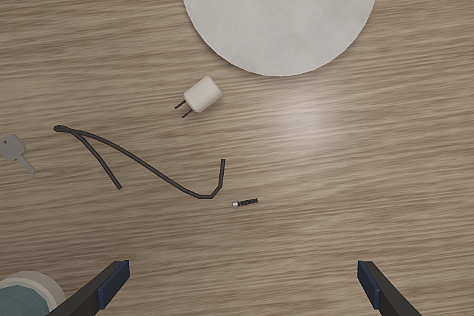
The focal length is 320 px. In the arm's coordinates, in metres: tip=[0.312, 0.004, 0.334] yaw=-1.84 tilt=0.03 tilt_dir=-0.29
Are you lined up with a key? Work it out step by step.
Key: pixel (14, 151)
Going straight down, the gripper lands at: (257, 174)
Gap right in the image ≈ -0.282 m
Gap up in the image ≈ 0.026 m
Image right, in the arm's axes = (cos(yaw), sin(yaw)) = (cos(-1.84), sin(-1.84)) = (-0.266, -0.964)
Image up, in the arm's axes = (-sin(yaw), cos(yaw)) = (0.964, -0.266)
Move = gap right × image right + gap up × image up = -0.282 × (-0.266, -0.964) + 0.026 × (0.964, -0.266) = (0.100, 0.265) m
New position = tip + move = (0.312, 0.004) + (0.100, 0.265) = (0.412, 0.269) m
Distance to move = √(0.100² + 0.265²) = 0.283 m
Lined up (within 0.02 m)? 0.283 ≥ 0.02, so no
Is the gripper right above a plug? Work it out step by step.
Plug: pixel (201, 95)
Going straight down, the gripper lands at: (257, 174)
Gap right in the image ≈ -0.060 m
Gap up in the image ≈ 0.089 m
Image right, in the arm's axes = (cos(yaw), sin(yaw)) = (cos(-1.84), sin(-1.84)) = (-0.266, -0.964)
Image up, in the arm's axes = (-sin(yaw), cos(yaw)) = (0.964, -0.266)
Move = gap right × image right + gap up × image up = -0.060 × (-0.266, -0.964) + 0.089 × (0.964, -0.266) = (0.102, 0.034) m
New position = tip + move = (0.312, 0.004) + (0.102, 0.034) = (0.414, 0.038) m
Distance to move = √(0.102² + 0.034²) = 0.108 m
Lined up (within 0.02 m)? 0.108 ≥ 0.02, so no
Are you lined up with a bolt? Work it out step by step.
Bolt: pixel (244, 202)
Going straight down, the gripper lands at: (257, 174)
Gap right in the image ≈ -0.016 m
Gap up in the image ≈ -0.032 m
Image right, in the arm's axes = (cos(yaw), sin(yaw)) = (cos(-1.84), sin(-1.84)) = (-0.266, -0.964)
Image up, in the arm's axes = (-sin(yaw), cos(yaw)) = (0.964, -0.266)
Move = gap right × image right + gap up × image up = -0.016 × (-0.266, -0.964) + (-0.032) × (0.964, -0.266) = (-0.027, 0.024) m
New position = tip + move = (0.312, 0.004) + (-0.027, 0.024) = (0.285, 0.028) m
Distance to move = √((-0.027)² + 0.024²) = 0.036 m
Lined up (within 0.02 m)? 0.036 ≥ 0.02, so no
